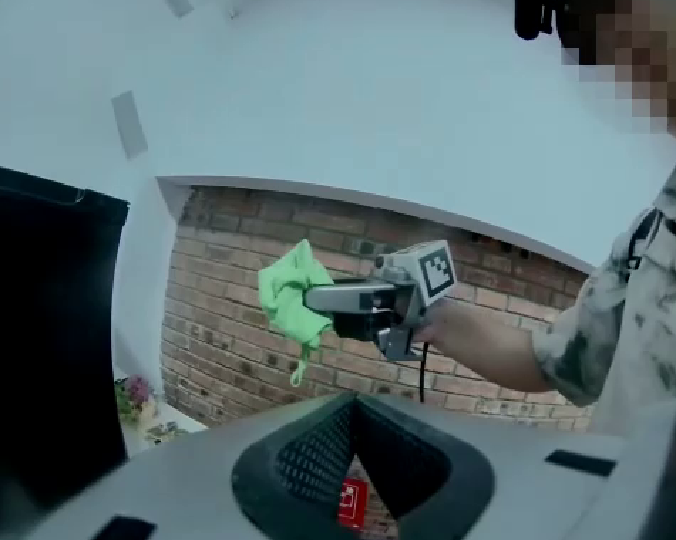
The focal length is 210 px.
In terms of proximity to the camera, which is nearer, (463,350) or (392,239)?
(463,350)

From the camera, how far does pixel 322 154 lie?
0.517 metres

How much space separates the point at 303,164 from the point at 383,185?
209 millimetres

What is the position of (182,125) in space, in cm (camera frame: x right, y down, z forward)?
(-53.5, -49.9, 58.2)

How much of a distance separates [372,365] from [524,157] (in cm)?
77.5

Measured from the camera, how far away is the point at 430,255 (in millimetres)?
245

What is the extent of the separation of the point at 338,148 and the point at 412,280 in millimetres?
433

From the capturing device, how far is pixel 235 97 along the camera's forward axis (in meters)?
0.572

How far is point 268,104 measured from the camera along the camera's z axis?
1.814ft

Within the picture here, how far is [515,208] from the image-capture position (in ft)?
1.467

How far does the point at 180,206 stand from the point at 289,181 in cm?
54.3

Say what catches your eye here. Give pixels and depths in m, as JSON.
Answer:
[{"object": "cloth", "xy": [293, 296], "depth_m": 0.228}]

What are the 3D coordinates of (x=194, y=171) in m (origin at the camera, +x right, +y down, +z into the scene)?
(-0.440, -0.305, 0.568)

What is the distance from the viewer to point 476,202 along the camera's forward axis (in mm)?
462

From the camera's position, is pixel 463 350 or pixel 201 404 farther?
pixel 201 404

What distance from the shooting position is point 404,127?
0.498 m

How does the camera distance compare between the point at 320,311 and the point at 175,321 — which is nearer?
the point at 320,311

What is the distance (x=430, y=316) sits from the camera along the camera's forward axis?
27.4cm
